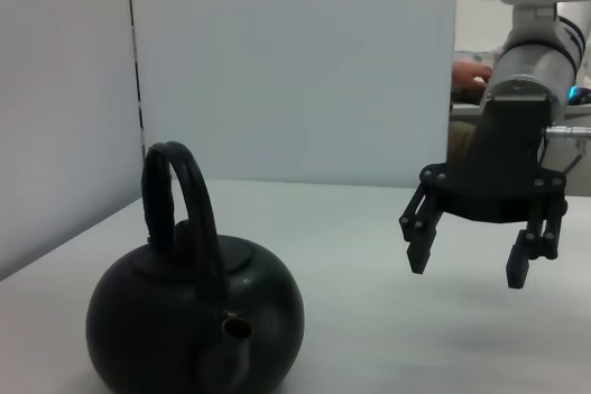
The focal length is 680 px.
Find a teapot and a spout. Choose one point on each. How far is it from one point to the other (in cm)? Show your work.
Teapot: pixel (194, 315), depth ≈ 37.0 cm
Spout: pixel (224, 366), depth ≈ 36.9 cm
Difference in the image plane ≈ 3.2 cm
Depth difference = 37.0 − 36.9 = 0.1 cm
Distance = √(difference in the image plane² + depth difference²) = √(3.2² + 0.1²) = 3.2 cm
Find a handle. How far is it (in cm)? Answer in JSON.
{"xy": [212, 282], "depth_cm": 37.3}
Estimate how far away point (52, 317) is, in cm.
55.1
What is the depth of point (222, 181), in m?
0.927
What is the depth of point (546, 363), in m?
0.448
